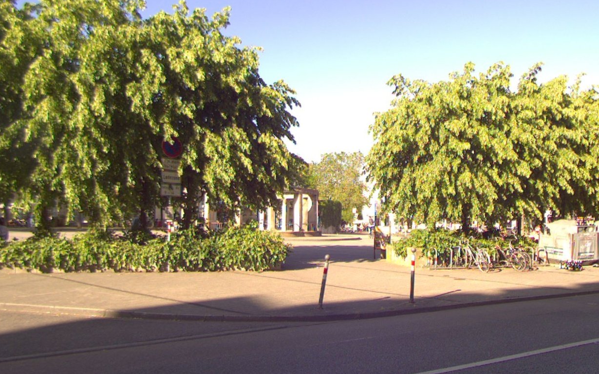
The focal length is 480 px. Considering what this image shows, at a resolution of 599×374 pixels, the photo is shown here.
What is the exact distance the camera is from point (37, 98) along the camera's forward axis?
11.9 meters

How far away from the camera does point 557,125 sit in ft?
55.9

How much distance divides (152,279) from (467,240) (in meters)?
10.1

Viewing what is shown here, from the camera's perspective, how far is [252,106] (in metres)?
14.6

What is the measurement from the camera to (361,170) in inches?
699

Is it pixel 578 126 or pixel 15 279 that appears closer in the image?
pixel 15 279

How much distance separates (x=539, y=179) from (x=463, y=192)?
406cm

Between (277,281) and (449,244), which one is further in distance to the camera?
(449,244)

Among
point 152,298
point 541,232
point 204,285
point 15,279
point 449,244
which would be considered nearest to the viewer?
point 152,298

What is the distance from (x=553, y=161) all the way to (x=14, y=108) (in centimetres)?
1681

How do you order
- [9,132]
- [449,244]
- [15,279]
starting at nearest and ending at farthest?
[15,279] < [9,132] < [449,244]

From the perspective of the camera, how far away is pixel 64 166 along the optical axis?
41.2 ft

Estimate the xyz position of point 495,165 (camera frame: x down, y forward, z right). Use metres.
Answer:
(-0.73, 16.09, 6.77)

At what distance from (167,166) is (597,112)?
1555 cm

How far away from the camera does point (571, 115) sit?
57.2ft

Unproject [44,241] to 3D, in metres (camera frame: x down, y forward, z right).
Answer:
(1.41, 13.35, -6.69)

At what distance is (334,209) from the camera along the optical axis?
7384cm

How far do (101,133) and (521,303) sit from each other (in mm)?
10533

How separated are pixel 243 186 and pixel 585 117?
13.4 m

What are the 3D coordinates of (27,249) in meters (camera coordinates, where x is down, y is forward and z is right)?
(1.60, 13.32, -7.11)

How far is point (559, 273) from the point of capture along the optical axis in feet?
44.7

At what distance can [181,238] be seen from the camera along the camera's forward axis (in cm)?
1386

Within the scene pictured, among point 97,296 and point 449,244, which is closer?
point 97,296
